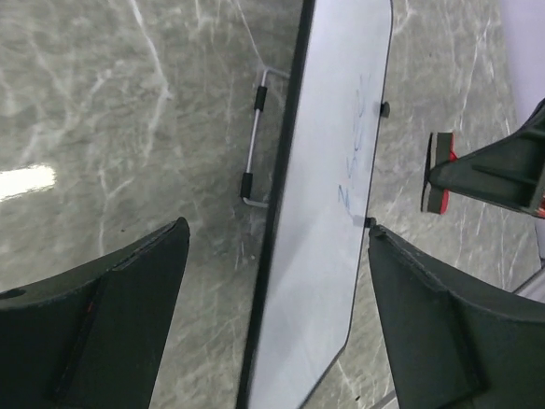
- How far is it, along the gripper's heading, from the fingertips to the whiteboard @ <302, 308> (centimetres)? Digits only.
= 0.7
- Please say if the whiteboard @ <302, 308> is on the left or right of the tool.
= right
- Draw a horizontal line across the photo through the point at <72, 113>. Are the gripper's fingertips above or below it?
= below
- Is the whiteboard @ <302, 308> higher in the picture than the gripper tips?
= no
